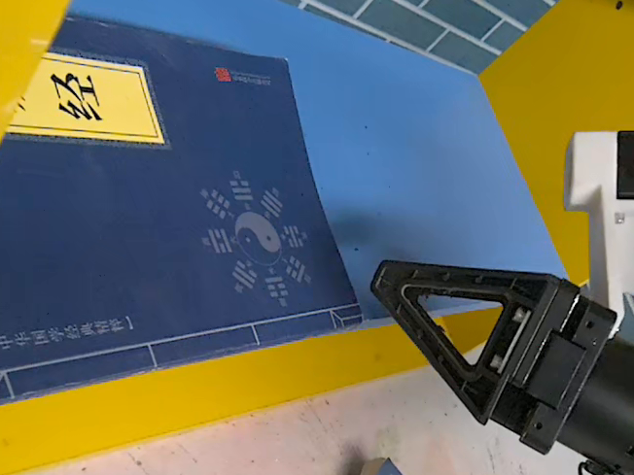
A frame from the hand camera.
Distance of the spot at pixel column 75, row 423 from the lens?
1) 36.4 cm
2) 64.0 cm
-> 1
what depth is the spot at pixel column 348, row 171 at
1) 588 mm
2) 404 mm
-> 2
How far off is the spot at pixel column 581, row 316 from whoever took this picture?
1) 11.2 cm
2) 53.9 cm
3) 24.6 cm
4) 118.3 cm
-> 3
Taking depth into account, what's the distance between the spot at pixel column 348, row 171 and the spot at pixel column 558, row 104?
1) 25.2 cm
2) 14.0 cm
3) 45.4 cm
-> 1
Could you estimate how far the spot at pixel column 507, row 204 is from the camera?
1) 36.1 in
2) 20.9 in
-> 2
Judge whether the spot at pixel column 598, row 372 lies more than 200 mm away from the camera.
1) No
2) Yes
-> 2
